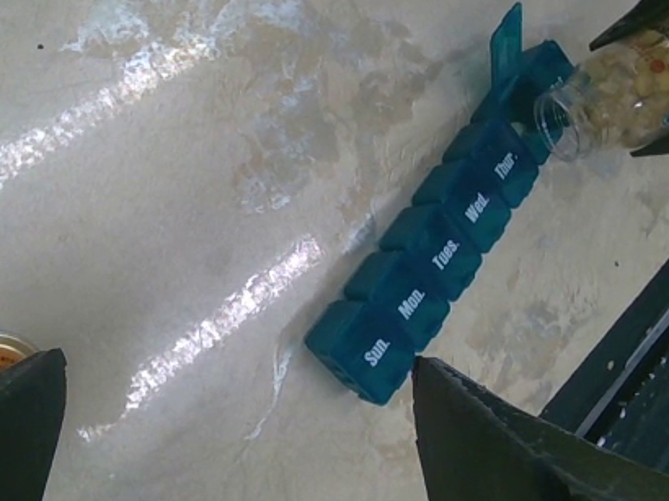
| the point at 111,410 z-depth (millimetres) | 228 |
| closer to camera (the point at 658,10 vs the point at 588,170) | point at 658,10 |
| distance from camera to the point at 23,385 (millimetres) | 115 |
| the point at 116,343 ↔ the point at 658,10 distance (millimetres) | 267 |
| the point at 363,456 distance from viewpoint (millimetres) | 286 |
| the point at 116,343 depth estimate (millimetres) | 230 |
